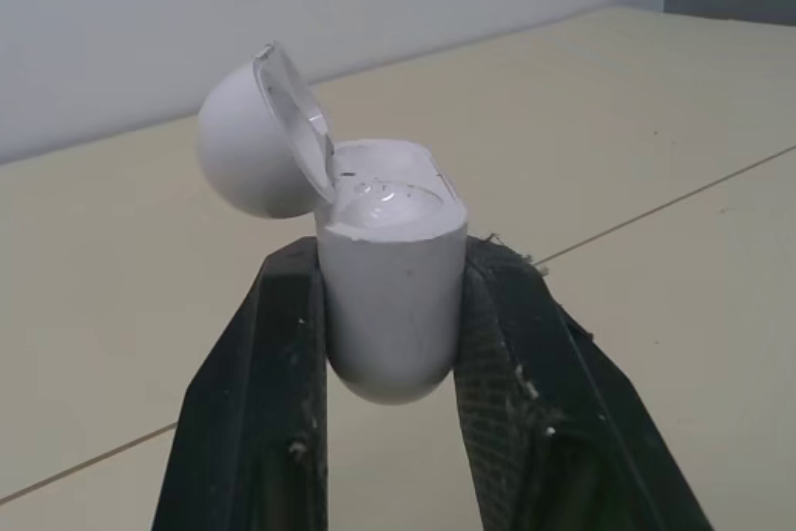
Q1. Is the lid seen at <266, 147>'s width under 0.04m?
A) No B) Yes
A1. B) Yes

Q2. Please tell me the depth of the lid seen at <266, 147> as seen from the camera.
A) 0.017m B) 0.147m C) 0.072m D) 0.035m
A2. C) 0.072m

